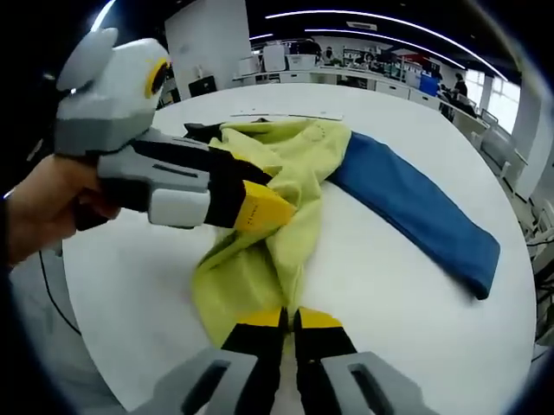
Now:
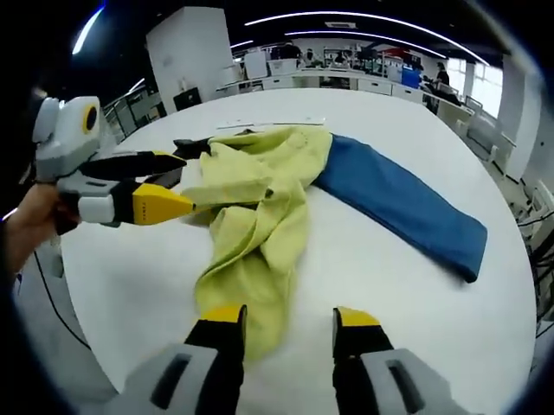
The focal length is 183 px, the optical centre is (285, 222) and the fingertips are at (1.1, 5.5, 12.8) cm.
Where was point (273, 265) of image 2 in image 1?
[279, 263]
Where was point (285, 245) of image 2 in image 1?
[294, 242]
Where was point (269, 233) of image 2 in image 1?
[278, 227]
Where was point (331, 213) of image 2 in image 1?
[345, 211]
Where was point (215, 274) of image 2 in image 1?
[214, 267]
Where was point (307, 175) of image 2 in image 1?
[323, 168]
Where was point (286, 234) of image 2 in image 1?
[296, 230]
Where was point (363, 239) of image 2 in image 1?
[377, 242]
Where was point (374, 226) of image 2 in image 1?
[388, 228]
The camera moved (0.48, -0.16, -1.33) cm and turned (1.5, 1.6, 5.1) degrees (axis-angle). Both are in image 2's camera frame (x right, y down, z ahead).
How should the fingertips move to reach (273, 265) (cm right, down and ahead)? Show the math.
In image 1: (279, 263)
Lens distortion: small
Corrected for the turn = (279, 263) rotated by (-1.5, -1.6, -5.1) degrees = (278, 269)
Shift in x = 278 - 273 = 5 px, too small to triangulate
Depth by eye: about 13.9 cm
Right of the camera = (x - centre x) * depth / focal length = (273 - 285) * 13.9 / 183 = -0.9 cm
Down from the camera = (y - centre y) * depth / focal length = (265 - 222) * 13.9 / 183 = 3.3 cm
Offset = (right, down, depth) - fingertips = (-0.9, 3.3, 13.9) - (1.1, 5.5, 12.8) = (-2.0, -2.2, 1.1) cm
Between the fingers? no
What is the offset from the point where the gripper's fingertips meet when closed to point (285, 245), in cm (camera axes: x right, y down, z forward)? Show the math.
In image 1: (294, 242)
Lens distortion: small
Corrected for the turn = (294, 242) rotated by (-1.5, -1.6, -5.1) degrees = (291, 246)
Shift in x = 291 - 285 = 6 px, too small to triangulate
Depth by eye: about 15.6 cm
Right of the camera = (x - centre x) * depth / focal length = (285 - 285) * 15.6 / 183 = 0.0 cm
Down from the camera = (y - centre y) * depth / focal length = (245 - 222) * 15.6 / 183 = 2.0 cm
Offset = (right, down, depth) - fingertips = (0.0, 2.0, 15.6) - (1.1, 5.5, 12.8) = (-1.1, -3.5, 2.8) cm
Between the fingers? no
